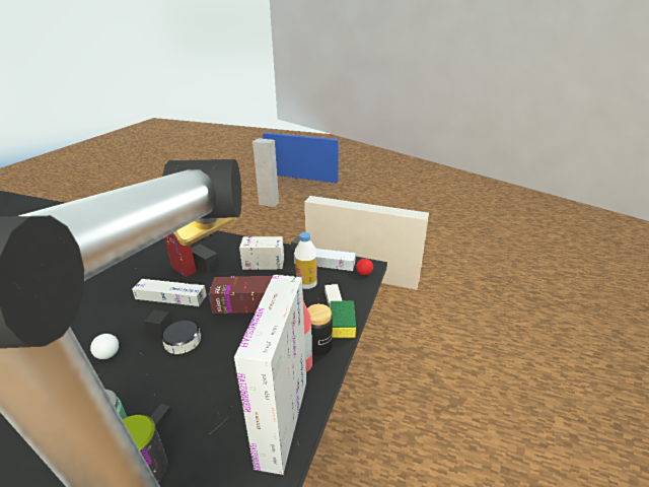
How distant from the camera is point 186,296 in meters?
1.056

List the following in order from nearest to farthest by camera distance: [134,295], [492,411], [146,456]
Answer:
[146,456] → [134,295] → [492,411]

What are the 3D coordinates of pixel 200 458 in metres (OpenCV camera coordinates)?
(-0.224, 0.387, 0.706)

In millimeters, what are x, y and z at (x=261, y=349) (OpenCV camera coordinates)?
(-90, 150, 554)

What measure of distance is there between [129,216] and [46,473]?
62.4cm

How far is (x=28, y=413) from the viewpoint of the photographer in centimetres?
28.3

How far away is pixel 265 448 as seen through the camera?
2.125 ft

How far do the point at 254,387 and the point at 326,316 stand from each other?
12.54 inches

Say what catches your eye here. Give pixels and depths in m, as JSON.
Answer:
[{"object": "jar", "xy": [320, 329], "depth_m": 0.864}, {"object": "box", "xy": [262, 253], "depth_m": 1.185}]

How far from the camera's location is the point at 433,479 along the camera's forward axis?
1456 mm

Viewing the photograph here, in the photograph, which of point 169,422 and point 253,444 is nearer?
point 253,444

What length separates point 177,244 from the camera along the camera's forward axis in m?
1.122

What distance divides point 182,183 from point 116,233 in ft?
0.459

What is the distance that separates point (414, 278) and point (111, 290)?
172.2 centimetres

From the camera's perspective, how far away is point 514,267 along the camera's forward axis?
2.640 meters

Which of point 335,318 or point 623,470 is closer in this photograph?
point 335,318

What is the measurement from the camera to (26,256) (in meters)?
0.232

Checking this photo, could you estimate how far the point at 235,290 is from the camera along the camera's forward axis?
1015mm
